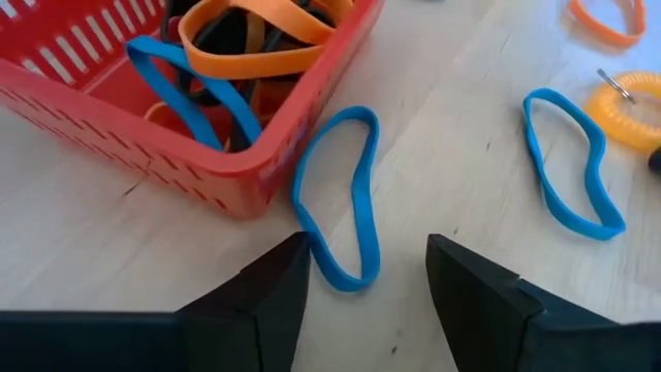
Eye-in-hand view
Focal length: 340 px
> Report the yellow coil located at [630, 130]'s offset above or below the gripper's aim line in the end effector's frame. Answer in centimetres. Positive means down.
-3.0
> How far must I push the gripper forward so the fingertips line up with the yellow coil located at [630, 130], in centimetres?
4.9
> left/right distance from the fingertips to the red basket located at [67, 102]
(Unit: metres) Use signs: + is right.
-0.075
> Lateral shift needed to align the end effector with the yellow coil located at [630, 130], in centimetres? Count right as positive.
12.0
